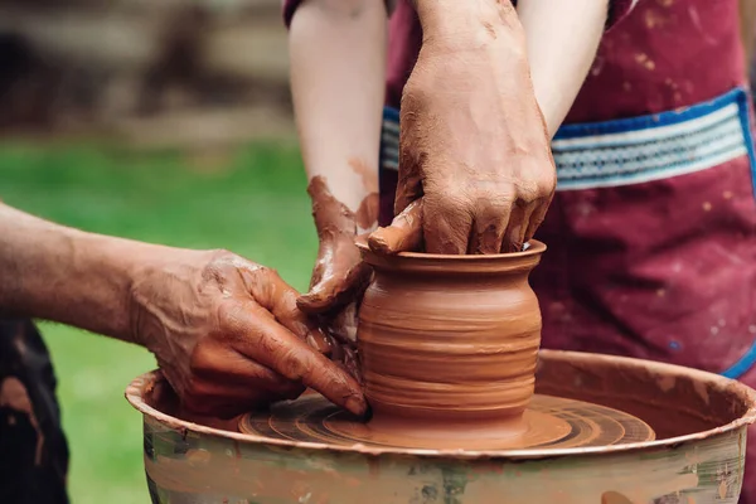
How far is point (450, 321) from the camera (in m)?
1.527
